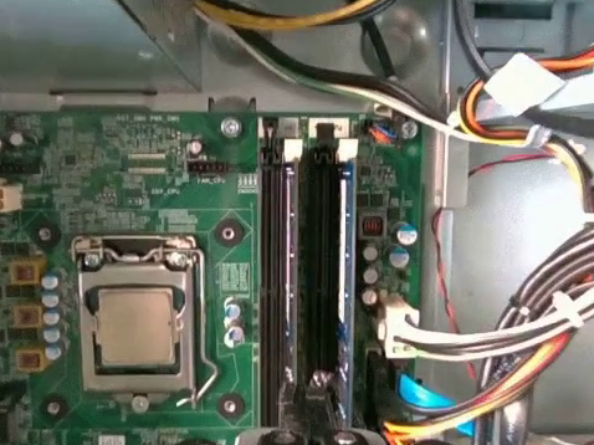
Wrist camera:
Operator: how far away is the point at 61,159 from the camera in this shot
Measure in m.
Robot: 0.195 meters.
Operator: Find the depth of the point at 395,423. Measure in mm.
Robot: 187 millimeters.
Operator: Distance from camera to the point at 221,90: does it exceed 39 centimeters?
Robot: No.
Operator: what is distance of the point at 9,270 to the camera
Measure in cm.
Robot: 19.8 centimeters.
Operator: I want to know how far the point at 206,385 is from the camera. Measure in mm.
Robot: 208 millimeters.
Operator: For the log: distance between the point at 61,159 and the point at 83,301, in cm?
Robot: 5.9 centimeters.
